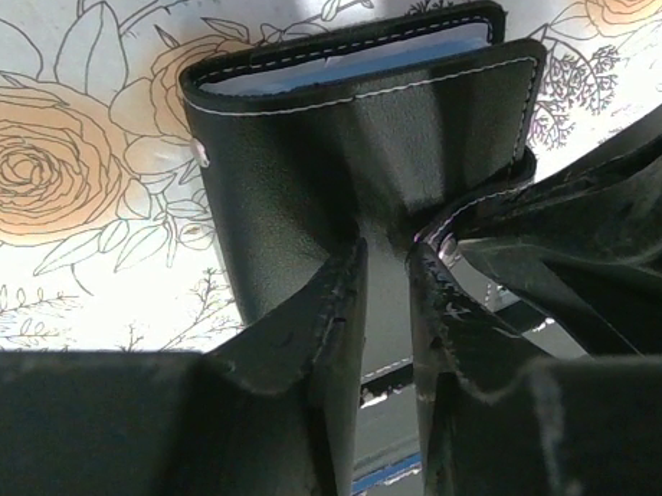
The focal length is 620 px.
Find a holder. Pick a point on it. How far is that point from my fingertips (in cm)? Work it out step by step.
Where the fingertips would meet: pixel (385, 253), depth ≈ 14.9 cm
Holder: pixel (357, 118), depth ≈ 12.5 cm
Forward = object depth - fingertip depth = 12.5 - 14.9 = -2.4 cm
Right of the fingertips ≈ -0.5 cm
Down from the fingertips ≈ -3.0 cm
Total distance = sqrt(forward^2 + right^2 + down^2) = sqrt((-2.4)^2 + (-0.5)^2 + (-3.0)^2) = 3.9 cm
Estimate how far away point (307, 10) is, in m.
0.127
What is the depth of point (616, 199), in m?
0.099
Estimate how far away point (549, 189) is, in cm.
12.8
